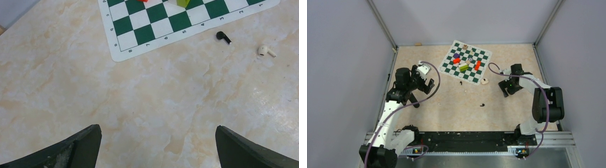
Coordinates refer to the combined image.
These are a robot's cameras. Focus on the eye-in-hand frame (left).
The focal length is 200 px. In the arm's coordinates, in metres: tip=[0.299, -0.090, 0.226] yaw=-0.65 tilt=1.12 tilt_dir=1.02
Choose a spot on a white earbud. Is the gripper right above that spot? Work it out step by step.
White earbud: pixel (265, 50)
Where the gripper would land: (181, 144)
Gap right in the image ≈ 0.150 m
Gap up in the image ≈ 0.156 m
Image right, in the arm's axes = (cos(yaw), sin(yaw)) = (cos(-0.65), sin(-0.65)) = (0.796, -0.605)
Image up, in the arm's axes = (-sin(yaw), cos(yaw)) = (0.605, 0.796)
Move = gap right × image right + gap up × image up = 0.150 × (0.796, -0.605) + 0.156 × (0.605, 0.796) = (0.214, 0.033) m
Goal = tip + move = (0.299, -0.090) + (0.214, 0.033) = (0.513, -0.057) m
Length of the move = √(0.214² + 0.033²) = 0.217 m
Lined up (within 0.02 m)? 0.217 ≥ 0.02, so no
